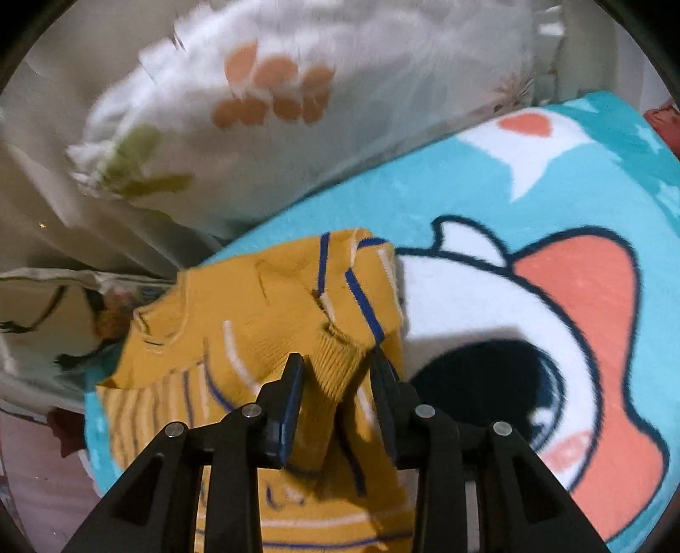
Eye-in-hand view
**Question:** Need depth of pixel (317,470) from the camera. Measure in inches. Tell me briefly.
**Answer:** The estimated depth of pixel (317,470) from the camera is 4.4 in.

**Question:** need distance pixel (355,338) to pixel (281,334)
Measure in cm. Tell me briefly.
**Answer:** Taking depth into account, pixel (355,338) and pixel (281,334) are 5.0 cm apart.

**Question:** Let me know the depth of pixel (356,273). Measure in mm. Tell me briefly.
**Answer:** From the viewpoint of this photo, pixel (356,273) is 142 mm away.

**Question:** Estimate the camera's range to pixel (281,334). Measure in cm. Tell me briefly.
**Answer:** Pixel (281,334) lies at roughly 15.1 cm from the camera.

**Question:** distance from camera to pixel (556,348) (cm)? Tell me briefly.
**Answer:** The range from the camera to pixel (556,348) is 10.4 cm.

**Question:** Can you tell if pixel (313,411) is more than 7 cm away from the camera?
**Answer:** yep

